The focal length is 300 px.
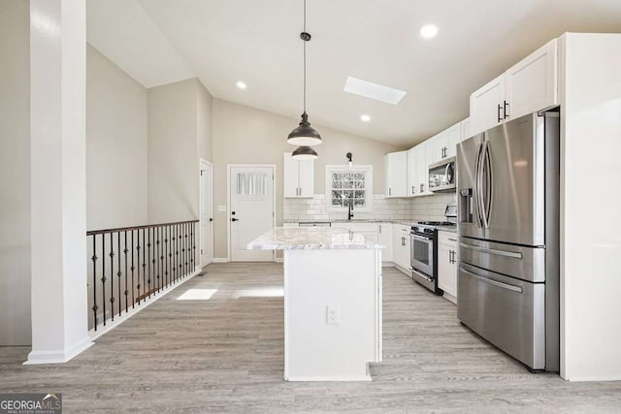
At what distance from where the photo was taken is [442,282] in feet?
12.6

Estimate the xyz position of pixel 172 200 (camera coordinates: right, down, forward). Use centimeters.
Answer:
(-255, -13, 557)

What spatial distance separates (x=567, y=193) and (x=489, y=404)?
1.44 meters

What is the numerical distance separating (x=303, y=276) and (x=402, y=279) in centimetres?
326

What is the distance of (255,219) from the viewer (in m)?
6.46

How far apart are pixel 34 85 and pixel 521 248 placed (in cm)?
384

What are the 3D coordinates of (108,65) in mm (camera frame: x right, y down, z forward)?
(-3033, -2124, 4520)

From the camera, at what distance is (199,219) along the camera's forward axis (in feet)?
18.5

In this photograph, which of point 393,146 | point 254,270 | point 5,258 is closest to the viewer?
point 5,258

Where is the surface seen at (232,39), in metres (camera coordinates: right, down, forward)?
(-1.02, -2.19, 3.94)

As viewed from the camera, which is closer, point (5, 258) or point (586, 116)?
point (586, 116)

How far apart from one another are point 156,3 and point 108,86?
64.4 inches

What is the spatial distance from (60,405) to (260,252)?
15.1ft

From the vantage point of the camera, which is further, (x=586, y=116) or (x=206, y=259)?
(x=206, y=259)

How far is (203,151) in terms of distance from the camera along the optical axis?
5.84 metres

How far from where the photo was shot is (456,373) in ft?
6.94

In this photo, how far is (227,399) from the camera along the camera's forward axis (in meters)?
1.83

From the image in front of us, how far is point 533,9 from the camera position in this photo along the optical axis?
228cm

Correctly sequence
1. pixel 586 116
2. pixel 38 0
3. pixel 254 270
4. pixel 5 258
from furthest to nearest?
pixel 254 270, pixel 5 258, pixel 38 0, pixel 586 116

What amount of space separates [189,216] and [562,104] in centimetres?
533

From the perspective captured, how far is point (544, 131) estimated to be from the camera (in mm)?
2057

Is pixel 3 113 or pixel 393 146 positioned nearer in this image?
pixel 3 113

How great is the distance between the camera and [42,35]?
2.34 meters
